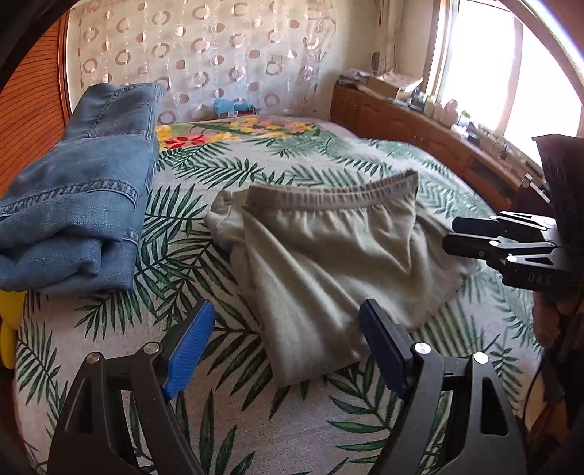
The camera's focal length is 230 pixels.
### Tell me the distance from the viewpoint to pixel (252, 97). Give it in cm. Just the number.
157.2

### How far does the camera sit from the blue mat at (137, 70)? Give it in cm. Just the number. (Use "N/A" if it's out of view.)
N/A

